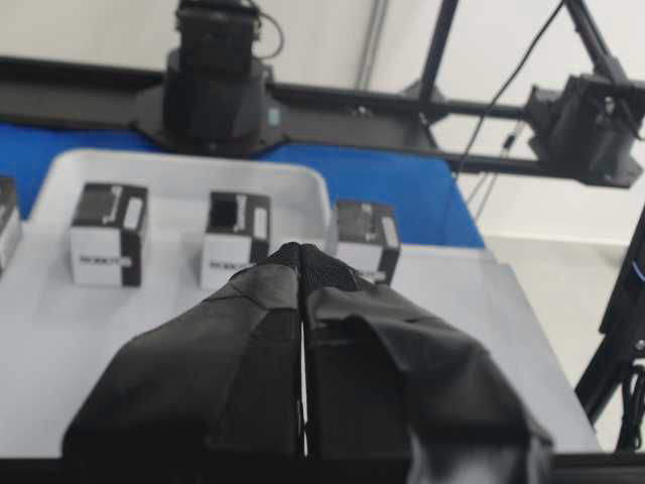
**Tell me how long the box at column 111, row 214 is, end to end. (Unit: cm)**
around 7.5 cm

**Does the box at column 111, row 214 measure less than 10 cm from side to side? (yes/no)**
yes

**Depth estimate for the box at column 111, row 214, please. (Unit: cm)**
around 45.1 cm

